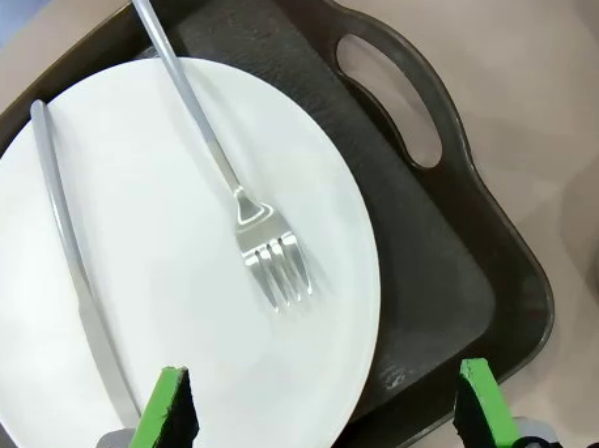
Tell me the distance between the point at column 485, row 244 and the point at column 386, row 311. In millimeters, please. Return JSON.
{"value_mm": 60}
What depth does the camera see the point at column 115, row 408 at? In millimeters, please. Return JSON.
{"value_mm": 233}
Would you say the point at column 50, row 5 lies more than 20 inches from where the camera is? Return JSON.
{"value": false}
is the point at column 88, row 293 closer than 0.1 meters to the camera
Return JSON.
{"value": false}
